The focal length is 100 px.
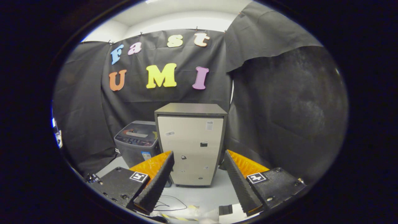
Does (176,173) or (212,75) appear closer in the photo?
(176,173)

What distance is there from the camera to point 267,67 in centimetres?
47.7

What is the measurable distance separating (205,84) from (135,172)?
111.5cm

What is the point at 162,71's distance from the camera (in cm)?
96.3

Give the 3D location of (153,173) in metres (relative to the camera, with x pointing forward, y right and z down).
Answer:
(0.079, -0.052, 0.076)

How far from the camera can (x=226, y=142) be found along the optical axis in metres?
1.214

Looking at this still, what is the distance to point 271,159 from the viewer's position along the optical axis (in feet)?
1.596

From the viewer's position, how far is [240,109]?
3.095ft

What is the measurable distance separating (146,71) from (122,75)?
37.5 centimetres

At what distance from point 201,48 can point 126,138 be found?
1281 mm

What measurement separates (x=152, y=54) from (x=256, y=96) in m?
1.217

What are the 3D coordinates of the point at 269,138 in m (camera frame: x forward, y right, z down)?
(0.537, 0.456, 0.200)

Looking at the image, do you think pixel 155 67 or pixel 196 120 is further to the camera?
pixel 155 67

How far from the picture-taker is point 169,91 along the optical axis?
1045mm

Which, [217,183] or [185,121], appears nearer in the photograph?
[185,121]

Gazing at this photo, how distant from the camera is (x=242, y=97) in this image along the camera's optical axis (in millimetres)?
887

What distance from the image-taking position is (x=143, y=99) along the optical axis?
102.4 centimetres

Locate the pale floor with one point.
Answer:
(214,189)
